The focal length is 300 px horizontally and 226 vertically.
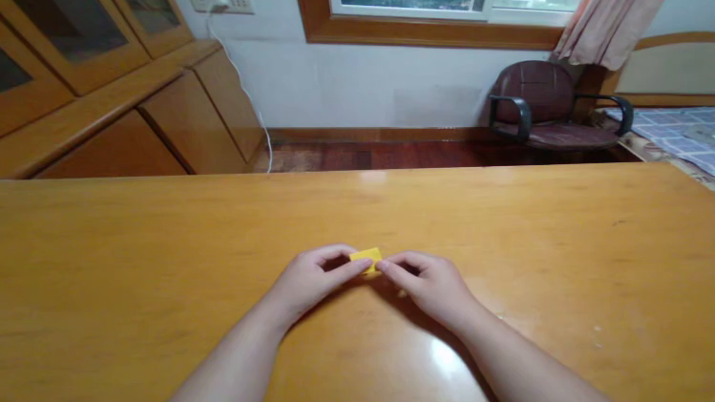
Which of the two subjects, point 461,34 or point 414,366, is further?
point 461,34

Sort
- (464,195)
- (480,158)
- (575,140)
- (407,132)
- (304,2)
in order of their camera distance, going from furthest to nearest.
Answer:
(407,132), (480,158), (304,2), (575,140), (464,195)

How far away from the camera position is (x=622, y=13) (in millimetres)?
1057

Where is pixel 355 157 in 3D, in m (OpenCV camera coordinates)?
(0.001, -0.359, 1.827)

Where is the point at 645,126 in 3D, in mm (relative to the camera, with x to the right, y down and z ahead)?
(1454, -500, 1244)

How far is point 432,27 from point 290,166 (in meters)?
1.21

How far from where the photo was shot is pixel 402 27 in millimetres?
1333

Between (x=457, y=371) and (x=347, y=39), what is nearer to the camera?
(x=457, y=371)

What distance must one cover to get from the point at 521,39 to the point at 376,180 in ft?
4.97

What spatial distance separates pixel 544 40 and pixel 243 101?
1.61 meters

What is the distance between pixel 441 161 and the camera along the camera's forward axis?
5.711ft

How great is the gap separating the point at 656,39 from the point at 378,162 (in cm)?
168.2

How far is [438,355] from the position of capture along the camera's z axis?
32.5 cm

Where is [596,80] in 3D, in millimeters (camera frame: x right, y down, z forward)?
(1293, -880, 1365)

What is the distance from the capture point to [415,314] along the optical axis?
0.37m

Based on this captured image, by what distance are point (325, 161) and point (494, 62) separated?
1195mm

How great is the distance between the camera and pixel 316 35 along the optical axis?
1398 millimetres

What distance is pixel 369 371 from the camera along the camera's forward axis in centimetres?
32.9

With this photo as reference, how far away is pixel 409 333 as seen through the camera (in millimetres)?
350

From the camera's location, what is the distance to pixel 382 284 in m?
0.40

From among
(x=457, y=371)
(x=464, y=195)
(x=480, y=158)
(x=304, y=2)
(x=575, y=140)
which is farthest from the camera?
(x=480, y=158)

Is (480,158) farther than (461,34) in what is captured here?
Yes

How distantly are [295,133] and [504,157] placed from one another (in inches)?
51.88
